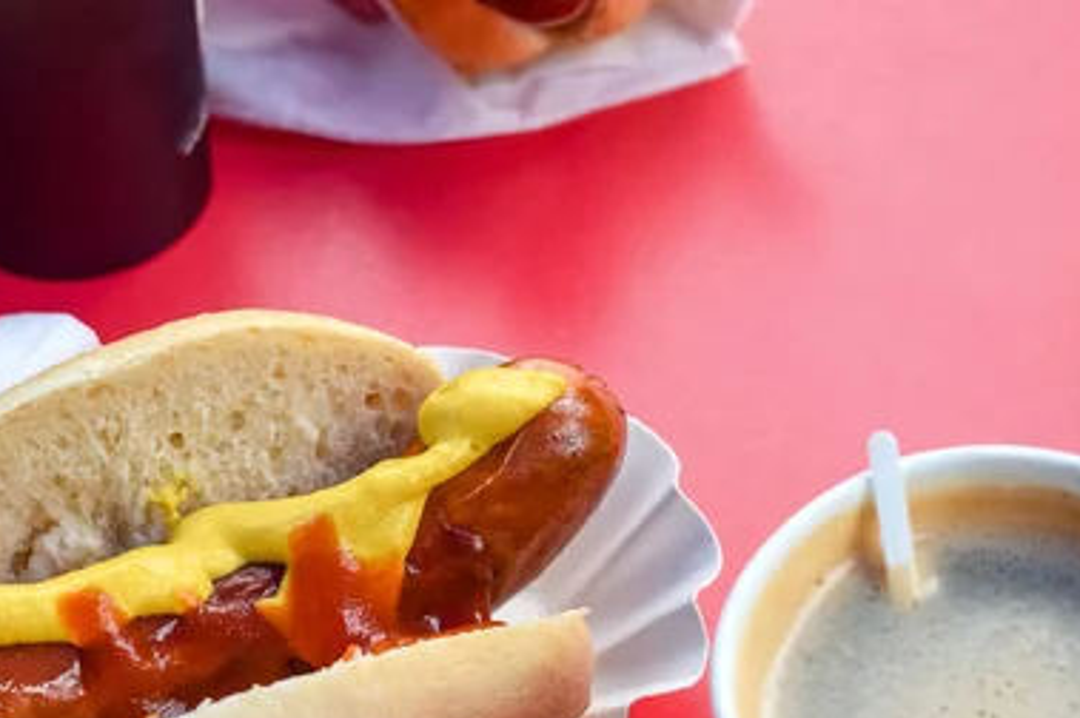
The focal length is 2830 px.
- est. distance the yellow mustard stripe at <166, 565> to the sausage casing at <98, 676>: 2.5 centimetres
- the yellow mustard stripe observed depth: 48.0 centimetres
